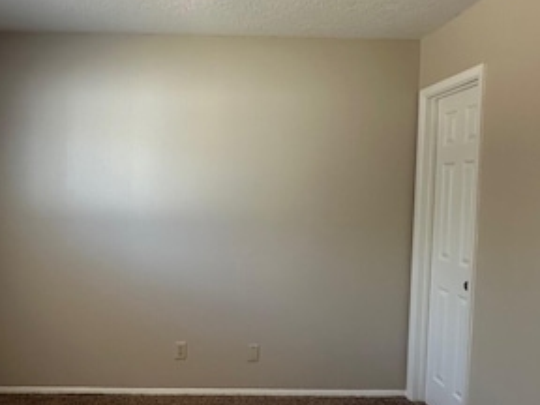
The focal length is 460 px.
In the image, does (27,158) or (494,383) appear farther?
(27,158)

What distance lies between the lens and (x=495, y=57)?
8.04 feet

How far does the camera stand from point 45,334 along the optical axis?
2.95 m

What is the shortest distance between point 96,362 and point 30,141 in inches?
62.3

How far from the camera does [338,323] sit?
3.25 metres

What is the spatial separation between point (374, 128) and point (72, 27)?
210cm

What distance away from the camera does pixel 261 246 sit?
10.4ft

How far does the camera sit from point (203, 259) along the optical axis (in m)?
3.10

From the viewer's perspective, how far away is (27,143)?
2.90 meters

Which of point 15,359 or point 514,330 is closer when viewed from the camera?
point 514,330

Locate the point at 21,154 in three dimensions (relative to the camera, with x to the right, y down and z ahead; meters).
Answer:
(-1.69, -0.32, 2.90)

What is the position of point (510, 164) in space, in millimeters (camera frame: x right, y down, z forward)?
(1101, -171, 2312)

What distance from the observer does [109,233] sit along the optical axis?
9.85 feet

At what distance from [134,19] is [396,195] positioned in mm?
2067

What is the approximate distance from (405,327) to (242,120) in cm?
183

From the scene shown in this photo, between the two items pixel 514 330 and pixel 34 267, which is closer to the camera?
pixel 514 330

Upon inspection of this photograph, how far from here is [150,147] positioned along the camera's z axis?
3.03m

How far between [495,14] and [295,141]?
4.26 ft

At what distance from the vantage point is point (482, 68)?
2549 millimetres

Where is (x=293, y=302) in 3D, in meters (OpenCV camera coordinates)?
(0.13, 0.71, 3.20)

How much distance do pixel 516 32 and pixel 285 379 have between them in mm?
2446
